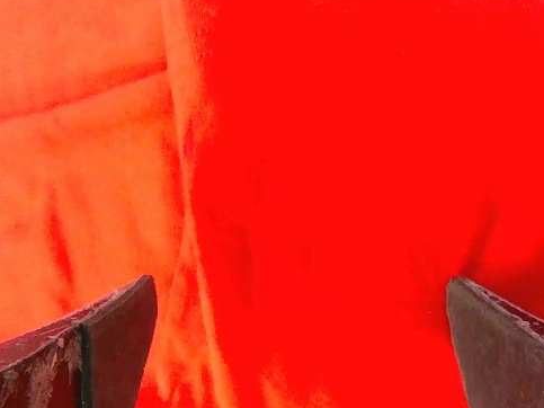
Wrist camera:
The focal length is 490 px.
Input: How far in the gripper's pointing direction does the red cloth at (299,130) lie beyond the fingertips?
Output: 5.9 cm
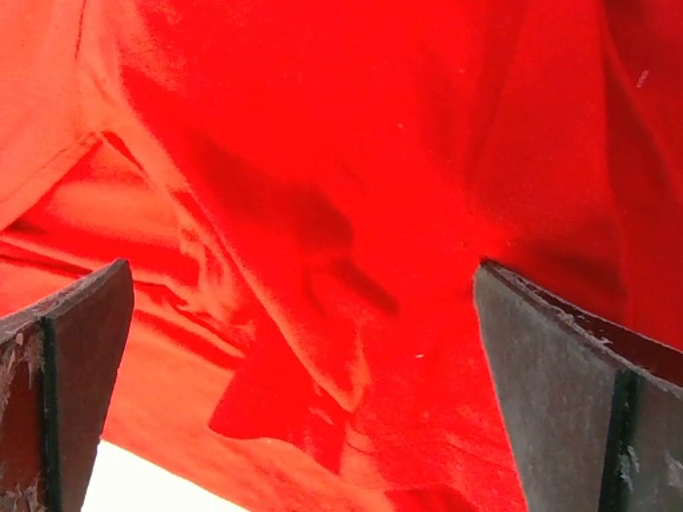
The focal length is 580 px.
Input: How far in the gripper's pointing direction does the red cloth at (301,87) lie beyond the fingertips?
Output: 4.5 cm
